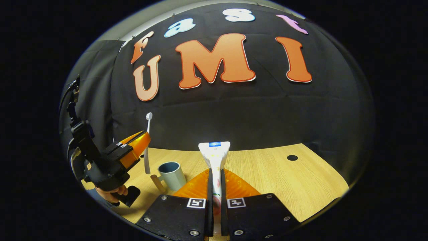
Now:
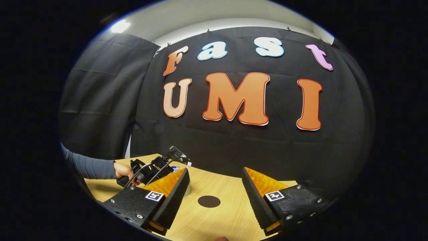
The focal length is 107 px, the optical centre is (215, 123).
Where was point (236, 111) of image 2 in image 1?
[216, 71]
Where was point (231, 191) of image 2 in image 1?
[238, 166]
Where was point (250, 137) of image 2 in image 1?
[239, 97]
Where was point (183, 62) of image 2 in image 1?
[149, 44]
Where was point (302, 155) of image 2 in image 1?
[302, 110]
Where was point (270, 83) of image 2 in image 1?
[247, 40]
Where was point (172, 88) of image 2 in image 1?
[142, 71]
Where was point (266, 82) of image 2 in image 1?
[243, 40]
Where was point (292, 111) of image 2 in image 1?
[278, 64]
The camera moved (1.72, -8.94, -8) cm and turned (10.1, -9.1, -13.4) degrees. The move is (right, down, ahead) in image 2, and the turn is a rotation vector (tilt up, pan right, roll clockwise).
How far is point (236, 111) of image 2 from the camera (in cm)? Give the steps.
In image 1: (216, 71)
Lens distortion: too large to triangulate
Depth by eye ≈ 51.8 cm
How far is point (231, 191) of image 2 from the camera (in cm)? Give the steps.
In image 1: (238, 166)
Lens distortion: too large to triangulate
Depth by eye ≈ 39.9 cm
